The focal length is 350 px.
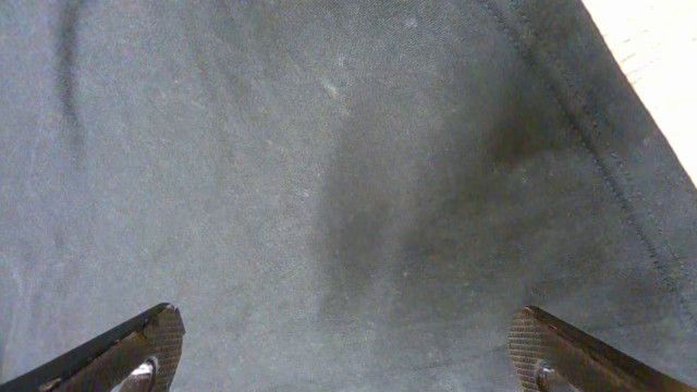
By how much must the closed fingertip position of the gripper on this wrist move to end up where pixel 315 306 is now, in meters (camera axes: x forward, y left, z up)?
(0.096, 0.016, -0.026)

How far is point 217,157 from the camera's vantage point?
0.184 metres

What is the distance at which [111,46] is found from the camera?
7.32 inches

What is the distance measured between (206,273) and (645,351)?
0.217 m

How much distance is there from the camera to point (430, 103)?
141 millimetres

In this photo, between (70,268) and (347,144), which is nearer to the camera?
(347,144)

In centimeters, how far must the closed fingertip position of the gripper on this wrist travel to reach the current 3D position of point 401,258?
7.5

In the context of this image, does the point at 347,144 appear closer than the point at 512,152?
No

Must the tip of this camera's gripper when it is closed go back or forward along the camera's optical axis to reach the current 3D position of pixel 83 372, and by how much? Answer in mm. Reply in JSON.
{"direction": "back", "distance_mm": 33}

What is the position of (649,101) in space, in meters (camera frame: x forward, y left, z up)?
(0.118, -0.102, 0.031)

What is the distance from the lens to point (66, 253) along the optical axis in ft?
0.830

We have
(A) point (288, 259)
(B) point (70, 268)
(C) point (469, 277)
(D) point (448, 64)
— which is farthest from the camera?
(B) point (70, 268)

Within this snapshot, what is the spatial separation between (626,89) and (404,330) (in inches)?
5.33

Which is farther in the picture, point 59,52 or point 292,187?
point 59,52

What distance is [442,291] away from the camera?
0.163 m

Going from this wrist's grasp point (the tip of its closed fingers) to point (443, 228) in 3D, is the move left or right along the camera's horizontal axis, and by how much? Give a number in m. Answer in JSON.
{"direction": "right", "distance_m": 0.043}

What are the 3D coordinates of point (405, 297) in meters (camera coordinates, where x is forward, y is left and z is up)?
(0.170, -0.029, -0.050)

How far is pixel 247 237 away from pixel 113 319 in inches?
5.95

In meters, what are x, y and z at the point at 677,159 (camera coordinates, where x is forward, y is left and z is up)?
(0.120, -0.114, 0.012)

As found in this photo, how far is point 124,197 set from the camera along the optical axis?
0.216 meters

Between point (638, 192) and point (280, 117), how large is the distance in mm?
146

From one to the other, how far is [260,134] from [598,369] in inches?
5.95

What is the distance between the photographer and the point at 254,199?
0.603 feet

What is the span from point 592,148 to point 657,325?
0.248 ft

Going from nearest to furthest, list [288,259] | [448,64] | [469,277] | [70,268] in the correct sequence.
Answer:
1. [448,64]
2. [469,277]
3. [288,259]
4. [70,268]

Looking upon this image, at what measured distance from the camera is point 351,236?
0.171m

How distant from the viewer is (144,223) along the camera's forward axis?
8.55 inches
